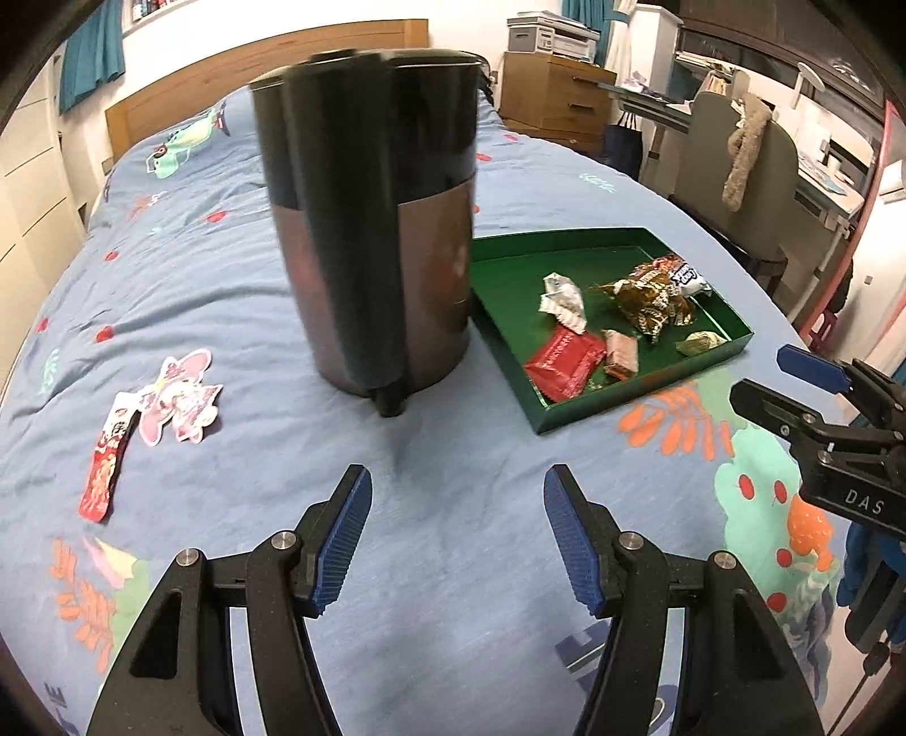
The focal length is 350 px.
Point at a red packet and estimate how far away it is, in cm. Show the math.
Location: (561, 369)
Edge pixels: (545, 344), (587, 380)
Size in pixels = sqrt((587 - 545)**2 + (380 - 344)**2) = 55 px
True size ~ 4.6 cm
Depth = focal length * true size / size in pixels = 350 * 4.6 / 55 = 29.3 cm
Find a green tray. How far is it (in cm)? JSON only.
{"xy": [511, 266], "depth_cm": 37.0}
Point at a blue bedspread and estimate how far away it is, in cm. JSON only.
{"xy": [457, 627], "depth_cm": 16.2}
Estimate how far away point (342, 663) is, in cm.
14.4
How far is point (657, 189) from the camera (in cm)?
146.5
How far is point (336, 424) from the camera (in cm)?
23.8
